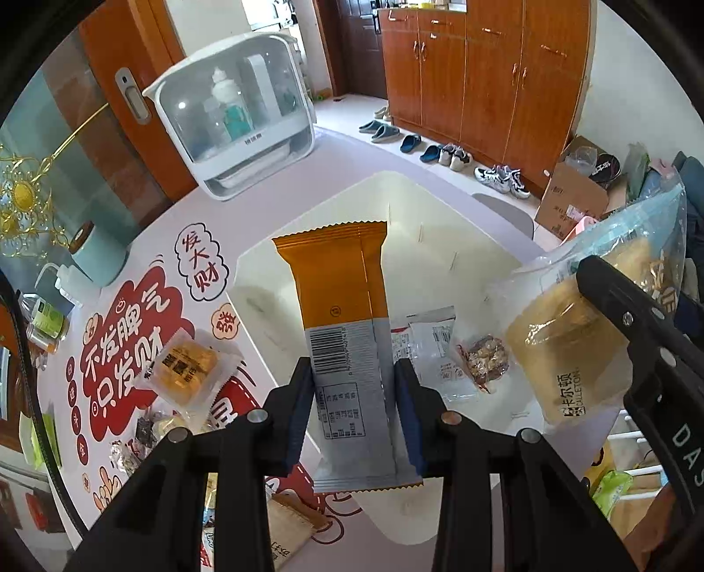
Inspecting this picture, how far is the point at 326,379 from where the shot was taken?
107 mm

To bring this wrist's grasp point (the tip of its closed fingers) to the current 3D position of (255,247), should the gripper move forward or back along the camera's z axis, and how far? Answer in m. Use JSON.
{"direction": "forward", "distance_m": 0.144}

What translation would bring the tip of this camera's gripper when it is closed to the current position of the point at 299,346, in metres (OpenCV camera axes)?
(-0.058, 0.020, 0.172)

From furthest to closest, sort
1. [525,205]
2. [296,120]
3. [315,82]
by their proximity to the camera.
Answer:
[315,82] > [525,205] > [296,120]

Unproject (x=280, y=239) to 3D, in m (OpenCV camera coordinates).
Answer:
(-0.032, -0.027, 0.120)

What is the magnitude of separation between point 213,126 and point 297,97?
16.1cm

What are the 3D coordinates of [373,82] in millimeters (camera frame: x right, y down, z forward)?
(246, -2267, 2179)

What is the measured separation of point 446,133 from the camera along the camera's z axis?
1561 mm

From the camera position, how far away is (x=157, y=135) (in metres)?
0.400

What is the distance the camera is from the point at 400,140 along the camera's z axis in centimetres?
176.2

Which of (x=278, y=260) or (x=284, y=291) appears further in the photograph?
(x=284, y=291)

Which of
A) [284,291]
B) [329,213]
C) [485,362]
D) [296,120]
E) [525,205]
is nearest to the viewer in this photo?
[485,362]

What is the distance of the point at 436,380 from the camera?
0.211 metres

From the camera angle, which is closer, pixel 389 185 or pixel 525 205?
pixel 389 185

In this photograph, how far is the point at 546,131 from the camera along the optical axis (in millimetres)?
965

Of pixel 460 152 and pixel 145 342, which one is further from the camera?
pixel 460 152

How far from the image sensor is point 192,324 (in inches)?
13.66

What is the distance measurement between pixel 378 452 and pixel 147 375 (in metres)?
0.301

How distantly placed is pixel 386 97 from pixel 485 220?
2735mm

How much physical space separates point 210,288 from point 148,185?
392mm

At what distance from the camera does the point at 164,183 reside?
1.630 ft

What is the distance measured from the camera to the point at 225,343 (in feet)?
1.064

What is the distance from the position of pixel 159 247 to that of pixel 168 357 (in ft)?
1.019

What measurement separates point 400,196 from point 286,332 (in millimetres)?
221

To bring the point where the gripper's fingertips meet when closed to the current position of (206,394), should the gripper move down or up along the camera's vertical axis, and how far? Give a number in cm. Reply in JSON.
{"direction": "down", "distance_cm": 7.0}

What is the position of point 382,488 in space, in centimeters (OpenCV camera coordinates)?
(1.4, 8.2, 9.6)

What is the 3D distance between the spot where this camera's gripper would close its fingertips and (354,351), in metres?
0.028
